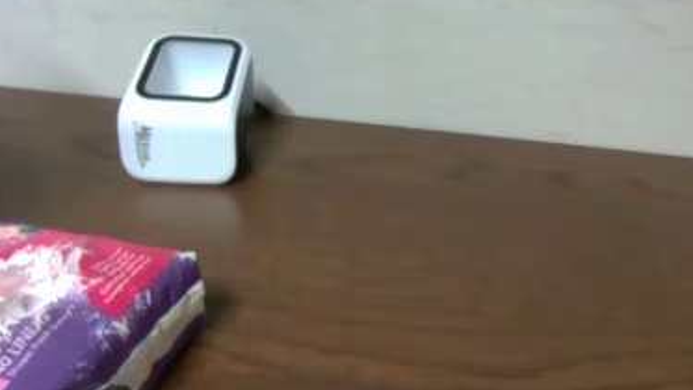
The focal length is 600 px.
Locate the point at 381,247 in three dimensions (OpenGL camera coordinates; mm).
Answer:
(26, -38, -426)

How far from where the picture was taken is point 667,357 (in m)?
0.323

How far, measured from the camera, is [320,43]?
0.586m

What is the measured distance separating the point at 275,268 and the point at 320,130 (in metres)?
0.226

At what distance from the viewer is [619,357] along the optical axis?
1.065 feet

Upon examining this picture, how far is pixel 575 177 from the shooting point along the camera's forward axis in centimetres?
51.7

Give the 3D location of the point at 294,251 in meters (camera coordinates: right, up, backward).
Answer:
(-0.034, -0.039, -0.423)

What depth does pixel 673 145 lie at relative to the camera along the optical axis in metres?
0.559

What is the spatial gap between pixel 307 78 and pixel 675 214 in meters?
0.361

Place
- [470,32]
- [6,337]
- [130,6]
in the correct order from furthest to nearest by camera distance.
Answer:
[130,6] > [470,32] > [6,337]

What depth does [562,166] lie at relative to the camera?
21.09 inches

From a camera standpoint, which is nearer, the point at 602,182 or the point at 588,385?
the point at 588,385

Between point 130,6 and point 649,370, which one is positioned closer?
point 649,370

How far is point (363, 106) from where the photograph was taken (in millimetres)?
607

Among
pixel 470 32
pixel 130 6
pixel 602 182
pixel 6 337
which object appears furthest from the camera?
pixel 130 6

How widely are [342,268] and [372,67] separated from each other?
9.86 inches

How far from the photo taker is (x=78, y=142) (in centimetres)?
57.6

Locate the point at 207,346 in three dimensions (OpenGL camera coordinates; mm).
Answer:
(-75, -84, -344)

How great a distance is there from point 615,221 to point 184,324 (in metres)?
0.326

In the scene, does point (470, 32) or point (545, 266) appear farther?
point (470, 32)

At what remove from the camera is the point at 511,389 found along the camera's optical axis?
0.307 metres

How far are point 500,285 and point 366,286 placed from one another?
8.8 centimetres

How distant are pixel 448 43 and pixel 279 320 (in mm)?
322
